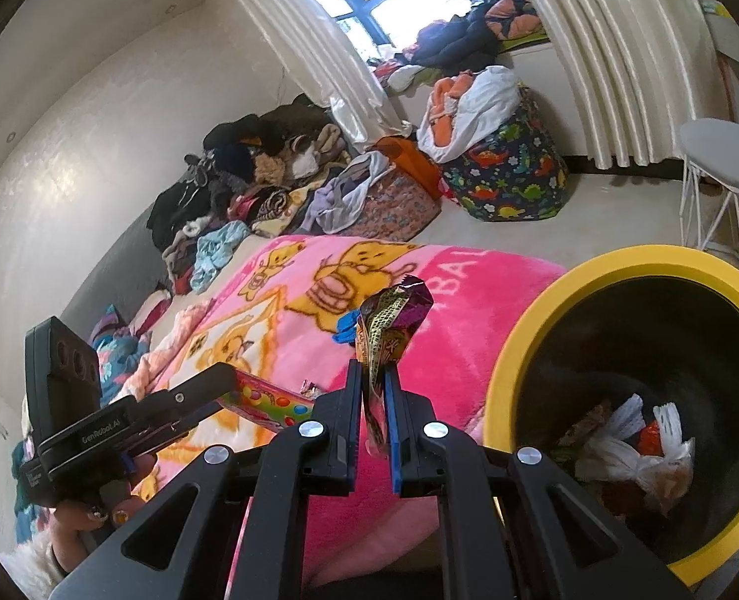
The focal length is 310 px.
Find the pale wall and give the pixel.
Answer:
(77, 157)

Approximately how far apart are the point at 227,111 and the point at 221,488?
2811 millimetres

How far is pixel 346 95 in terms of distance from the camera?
1.463 m

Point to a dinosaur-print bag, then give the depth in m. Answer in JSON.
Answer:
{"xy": [513, 178], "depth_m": 0.961}

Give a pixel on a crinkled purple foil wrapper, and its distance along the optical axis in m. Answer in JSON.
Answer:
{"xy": [391, 319], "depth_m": 0.120}

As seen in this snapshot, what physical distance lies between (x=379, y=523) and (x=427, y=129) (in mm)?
1241

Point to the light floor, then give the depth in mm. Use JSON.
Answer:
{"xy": [597, 216], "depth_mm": 893}

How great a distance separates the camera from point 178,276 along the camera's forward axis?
1.449 m

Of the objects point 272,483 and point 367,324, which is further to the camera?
point 367,324

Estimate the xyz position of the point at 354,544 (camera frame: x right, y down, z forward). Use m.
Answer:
(-0.013, 0.201, 0.190)

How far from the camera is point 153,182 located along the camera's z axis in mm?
1836

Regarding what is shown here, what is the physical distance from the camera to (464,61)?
0.991 meters

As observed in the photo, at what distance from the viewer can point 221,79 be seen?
1896 millimetres

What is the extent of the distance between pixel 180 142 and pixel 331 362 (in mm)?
2511

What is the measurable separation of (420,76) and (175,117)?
6.444ft

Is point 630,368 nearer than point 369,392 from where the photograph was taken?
No

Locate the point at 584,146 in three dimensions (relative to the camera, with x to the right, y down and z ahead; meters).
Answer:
(0.936, -0.666, 0.955)

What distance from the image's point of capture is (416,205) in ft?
4.814

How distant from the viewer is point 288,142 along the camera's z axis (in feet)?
5.165

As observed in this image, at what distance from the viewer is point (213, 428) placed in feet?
1.253

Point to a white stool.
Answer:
[726, 167]

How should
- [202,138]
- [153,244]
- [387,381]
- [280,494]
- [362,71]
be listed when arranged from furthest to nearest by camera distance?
[202,138] → [153,244] → [362,71] → [387,381] → [280,494]
